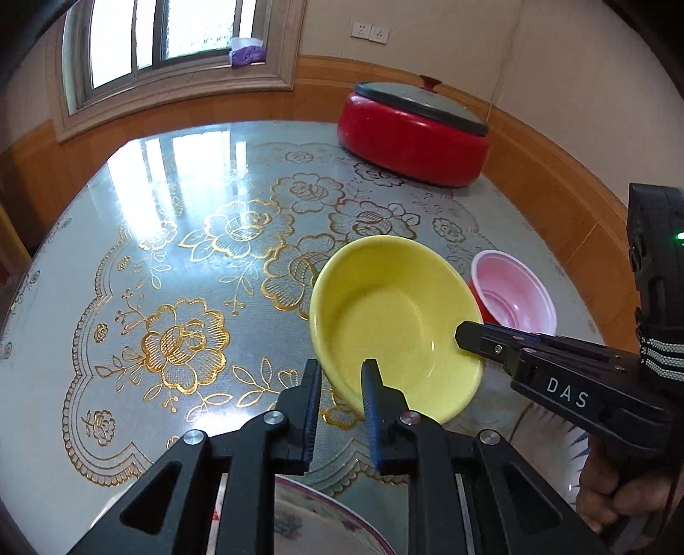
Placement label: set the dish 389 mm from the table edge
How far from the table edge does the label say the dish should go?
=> 389 mm
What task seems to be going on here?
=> Handling bowls on a table with grippers
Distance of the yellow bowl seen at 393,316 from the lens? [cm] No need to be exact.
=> 18 cm
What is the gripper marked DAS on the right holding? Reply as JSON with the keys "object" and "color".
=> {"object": "bowl", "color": "yellow"}
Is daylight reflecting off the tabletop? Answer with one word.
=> Yes
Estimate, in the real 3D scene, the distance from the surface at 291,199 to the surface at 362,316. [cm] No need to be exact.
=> 24 cm
